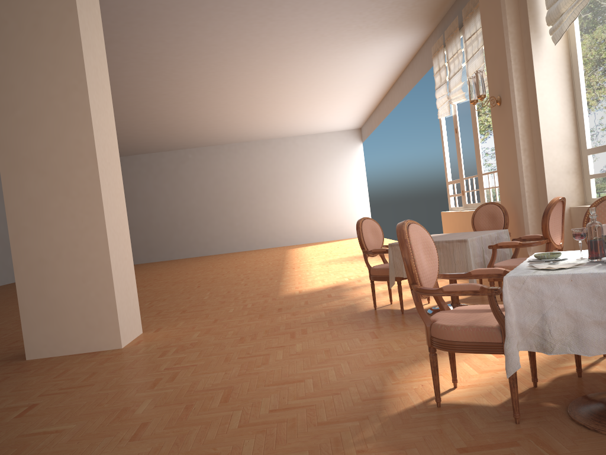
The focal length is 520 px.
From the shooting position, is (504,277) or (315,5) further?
(315,5)

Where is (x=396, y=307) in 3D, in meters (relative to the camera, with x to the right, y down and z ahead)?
(0.93, 0.74, 5.23)

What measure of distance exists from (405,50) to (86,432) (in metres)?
9.35

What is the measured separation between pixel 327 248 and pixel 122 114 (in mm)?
6649

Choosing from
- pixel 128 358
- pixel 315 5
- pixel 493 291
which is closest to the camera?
pixel 493 291

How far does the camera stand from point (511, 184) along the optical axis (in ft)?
17.6

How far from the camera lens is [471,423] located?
2.36 meters

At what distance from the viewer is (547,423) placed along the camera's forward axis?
226cm

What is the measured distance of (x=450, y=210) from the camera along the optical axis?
30.4 ft

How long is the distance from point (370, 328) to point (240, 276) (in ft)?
19.6

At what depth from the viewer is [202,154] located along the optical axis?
1937 centimetres

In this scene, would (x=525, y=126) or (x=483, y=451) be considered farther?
(x=525, y=126)

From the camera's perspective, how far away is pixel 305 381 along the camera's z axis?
128 inches

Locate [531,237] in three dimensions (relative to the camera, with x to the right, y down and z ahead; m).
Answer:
(1.94, 0.03, 4.46)

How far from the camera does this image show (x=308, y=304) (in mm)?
6074

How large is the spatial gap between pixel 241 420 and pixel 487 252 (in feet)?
8.72

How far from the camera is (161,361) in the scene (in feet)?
13.7

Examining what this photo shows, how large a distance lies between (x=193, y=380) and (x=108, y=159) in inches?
102

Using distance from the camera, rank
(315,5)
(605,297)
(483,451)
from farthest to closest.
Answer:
(315,5)
(483,451)
(605,297)

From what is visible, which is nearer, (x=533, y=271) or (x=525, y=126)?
(x=533, y=271)

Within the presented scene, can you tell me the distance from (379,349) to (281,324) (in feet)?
5.03

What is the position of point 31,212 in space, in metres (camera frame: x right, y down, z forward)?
(-2.49, -0.19, 4.82)

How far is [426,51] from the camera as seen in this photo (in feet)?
32.3
